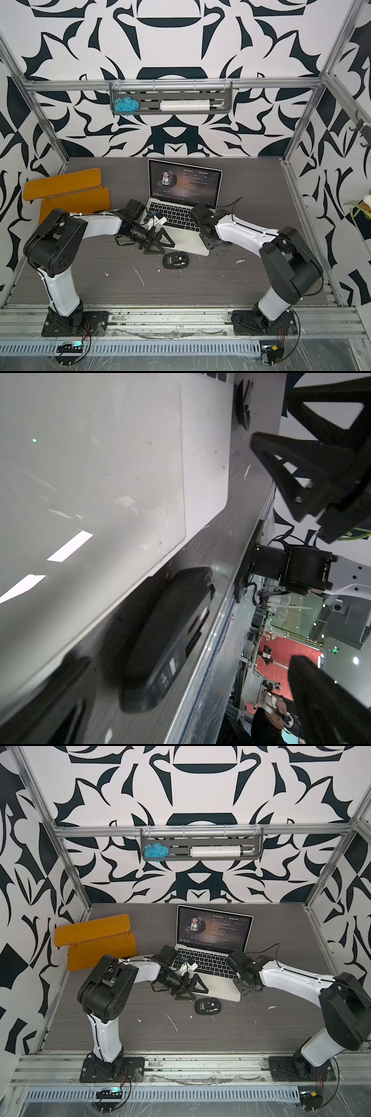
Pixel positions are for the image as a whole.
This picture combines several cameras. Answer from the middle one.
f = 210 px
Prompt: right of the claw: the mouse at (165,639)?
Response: No.

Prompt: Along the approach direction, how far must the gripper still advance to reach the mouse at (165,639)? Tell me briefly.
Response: The along-axis distance from the fingertips to the mouse at (165,639) works out to 0.8 in.

